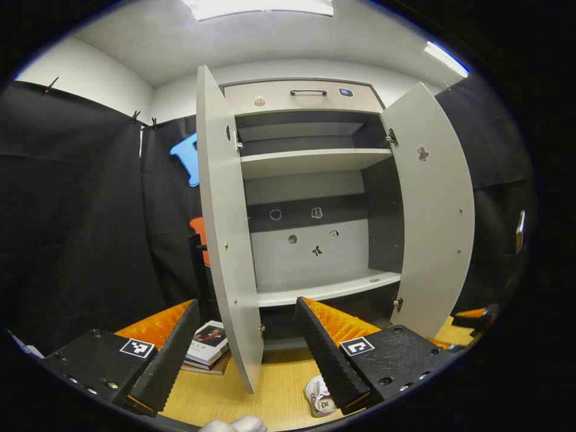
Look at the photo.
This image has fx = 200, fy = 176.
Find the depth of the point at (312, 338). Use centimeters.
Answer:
It's roughly 10.2cm from the lens.
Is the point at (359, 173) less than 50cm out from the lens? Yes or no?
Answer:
no
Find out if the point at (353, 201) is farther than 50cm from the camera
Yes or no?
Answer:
yes
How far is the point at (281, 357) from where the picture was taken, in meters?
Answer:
I'd say 0.508m.
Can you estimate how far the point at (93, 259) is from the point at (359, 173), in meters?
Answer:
Around 1.154m, point to point.
